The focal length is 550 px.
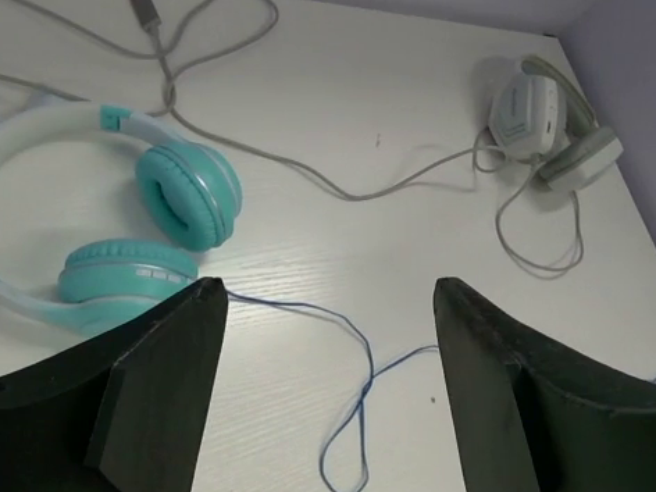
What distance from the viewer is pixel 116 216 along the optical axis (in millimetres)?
429

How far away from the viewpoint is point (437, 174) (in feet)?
2.030

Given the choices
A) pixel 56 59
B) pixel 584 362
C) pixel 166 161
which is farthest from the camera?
pixel 56 59

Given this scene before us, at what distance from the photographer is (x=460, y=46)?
73.0 centimetres

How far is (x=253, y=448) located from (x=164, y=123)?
281 mm

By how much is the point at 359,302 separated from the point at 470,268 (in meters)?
0.154

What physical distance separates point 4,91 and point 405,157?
38.2 cm

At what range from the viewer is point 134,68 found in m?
0.481

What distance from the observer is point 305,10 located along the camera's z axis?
61.0 centimetres

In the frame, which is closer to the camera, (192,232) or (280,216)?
(192,232)

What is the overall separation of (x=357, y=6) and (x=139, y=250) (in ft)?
1.509

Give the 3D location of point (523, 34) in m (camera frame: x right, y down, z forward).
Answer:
(0.305, -0.331, 0.823)

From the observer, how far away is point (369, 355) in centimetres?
49.4

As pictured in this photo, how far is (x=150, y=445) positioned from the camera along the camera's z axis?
10.0 cm

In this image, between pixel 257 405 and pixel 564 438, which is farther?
pixel 257 405

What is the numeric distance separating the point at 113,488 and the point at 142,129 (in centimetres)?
38.7

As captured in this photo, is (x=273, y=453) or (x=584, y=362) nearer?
(x=584, y=362)

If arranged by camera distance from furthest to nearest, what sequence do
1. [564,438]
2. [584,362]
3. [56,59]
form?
[56,59] > [584,362] > [564,438]

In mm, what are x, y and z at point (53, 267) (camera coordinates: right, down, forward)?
(-196, 15, 395)

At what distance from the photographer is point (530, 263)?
63.9 cm

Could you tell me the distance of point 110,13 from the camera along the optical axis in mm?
490

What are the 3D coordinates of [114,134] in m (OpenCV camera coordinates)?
(-0.176, -0.092, 0.451)

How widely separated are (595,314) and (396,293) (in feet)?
0.977
